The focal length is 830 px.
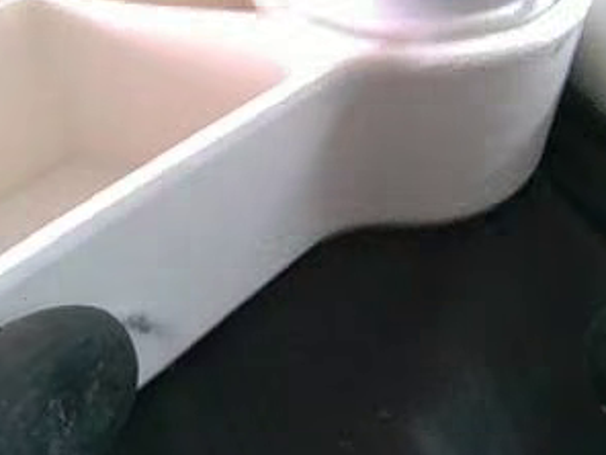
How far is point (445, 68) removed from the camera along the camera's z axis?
113mm

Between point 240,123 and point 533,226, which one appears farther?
point 533,226

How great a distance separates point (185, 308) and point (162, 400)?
16 millimetres

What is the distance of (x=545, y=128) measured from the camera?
132 mm

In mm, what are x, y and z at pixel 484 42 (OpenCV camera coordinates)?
(24, -25, 113)

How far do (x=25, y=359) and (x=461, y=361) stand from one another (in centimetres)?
6.7

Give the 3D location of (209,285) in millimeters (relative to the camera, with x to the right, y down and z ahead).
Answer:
(-13, 8, 113)

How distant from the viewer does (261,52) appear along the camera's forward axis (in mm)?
121

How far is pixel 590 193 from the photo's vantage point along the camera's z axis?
146mm

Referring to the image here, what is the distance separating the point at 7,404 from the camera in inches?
2.70

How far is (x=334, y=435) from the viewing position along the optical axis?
0.112 m

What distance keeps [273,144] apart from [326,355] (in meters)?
0.035

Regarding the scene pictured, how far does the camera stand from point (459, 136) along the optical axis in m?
0.123

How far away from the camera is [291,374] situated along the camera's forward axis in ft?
0.393

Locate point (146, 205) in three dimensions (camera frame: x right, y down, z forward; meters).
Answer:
(-0.018, -0.002, 0.095)

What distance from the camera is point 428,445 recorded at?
11.0 centimetres

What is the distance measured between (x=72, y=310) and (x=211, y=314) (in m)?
0.036

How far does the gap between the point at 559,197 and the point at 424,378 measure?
4.7 centimetres
